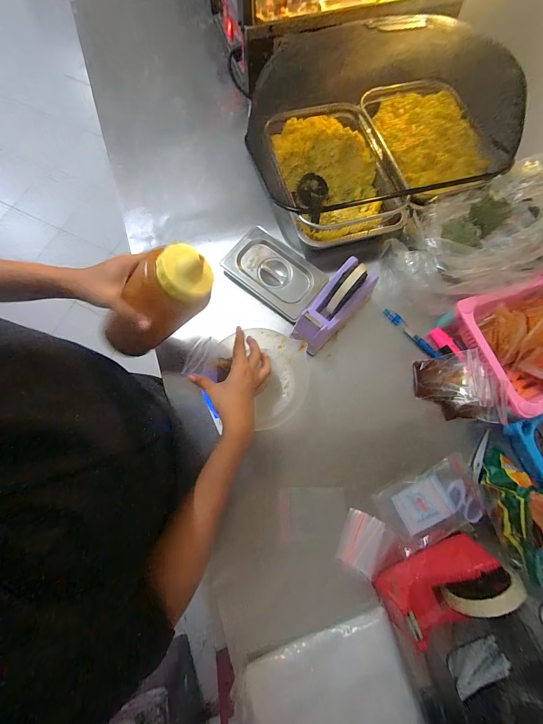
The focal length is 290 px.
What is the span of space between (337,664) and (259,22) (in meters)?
1.12

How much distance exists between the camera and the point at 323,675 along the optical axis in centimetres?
47.6

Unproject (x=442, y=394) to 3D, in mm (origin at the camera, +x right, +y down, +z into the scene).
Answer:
(273, 52, 461)

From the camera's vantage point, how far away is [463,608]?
0.34m

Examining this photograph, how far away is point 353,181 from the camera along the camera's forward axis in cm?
55.9

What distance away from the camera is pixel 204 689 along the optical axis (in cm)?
77.0

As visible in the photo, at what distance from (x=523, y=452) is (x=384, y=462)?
0.648 ft

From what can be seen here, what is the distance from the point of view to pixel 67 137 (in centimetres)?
183.7

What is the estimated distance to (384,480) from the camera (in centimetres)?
45.1

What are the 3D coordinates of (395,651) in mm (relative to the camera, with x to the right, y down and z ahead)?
(213, 498, 498)

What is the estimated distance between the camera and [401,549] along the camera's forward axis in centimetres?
41.9

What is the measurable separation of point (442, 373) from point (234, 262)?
15.60 inches

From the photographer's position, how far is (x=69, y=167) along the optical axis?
1787 mm

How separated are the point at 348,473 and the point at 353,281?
0.30 m

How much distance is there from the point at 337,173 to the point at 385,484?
22.26 inches

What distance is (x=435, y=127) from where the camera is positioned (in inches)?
21.25

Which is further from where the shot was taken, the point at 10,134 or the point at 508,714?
the point at 10,134

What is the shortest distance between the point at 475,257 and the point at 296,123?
413mm

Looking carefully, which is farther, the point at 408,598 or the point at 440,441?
the point at 440,441

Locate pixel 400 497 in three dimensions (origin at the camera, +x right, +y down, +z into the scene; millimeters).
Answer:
(199, 209, 446)

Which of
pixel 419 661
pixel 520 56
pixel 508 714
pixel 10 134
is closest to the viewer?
pixel 508 714

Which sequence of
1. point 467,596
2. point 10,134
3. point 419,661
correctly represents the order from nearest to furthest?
point 467,596 → point 419,661 → point 10,134
